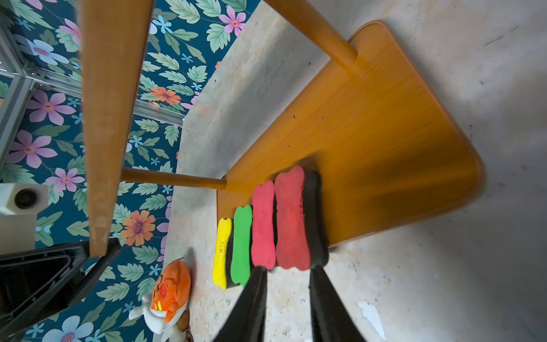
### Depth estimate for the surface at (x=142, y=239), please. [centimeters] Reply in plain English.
As far as I can tell, the surface at (x=142, y=239) is 64.2 cm from the camera.

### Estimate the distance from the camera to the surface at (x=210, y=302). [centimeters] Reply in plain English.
The estimated depth of the surface at (x=210, y=302) from the camera is 29.8 cm.

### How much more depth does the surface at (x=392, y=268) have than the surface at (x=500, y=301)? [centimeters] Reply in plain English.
The depth of the surface at (x=392, y=268) exceeds that of the surface at (x=500, y=301) by 3.3 cm.

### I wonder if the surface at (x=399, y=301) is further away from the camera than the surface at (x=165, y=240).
No.

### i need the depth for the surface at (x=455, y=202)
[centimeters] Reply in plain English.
The image puts the surface at (x=455, y=202) at a depth of 9.6 cm.

